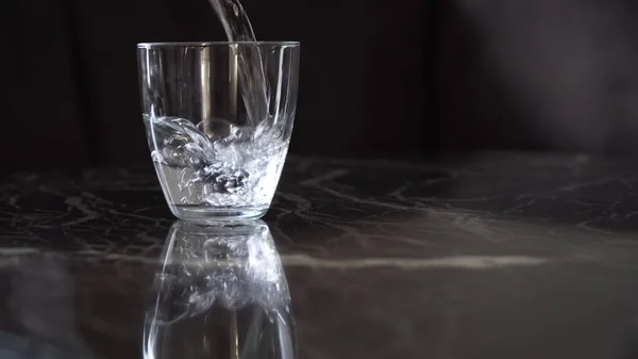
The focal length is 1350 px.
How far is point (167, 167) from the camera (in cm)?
72.5
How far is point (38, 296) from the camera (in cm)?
60.5
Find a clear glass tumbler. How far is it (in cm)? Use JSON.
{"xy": [218, 123], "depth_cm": 70.6}
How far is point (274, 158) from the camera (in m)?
0.729
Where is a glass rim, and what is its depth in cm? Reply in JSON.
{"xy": [212, 43], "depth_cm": 69.9}
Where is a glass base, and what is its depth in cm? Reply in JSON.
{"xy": [216, 213], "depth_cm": 72.4}
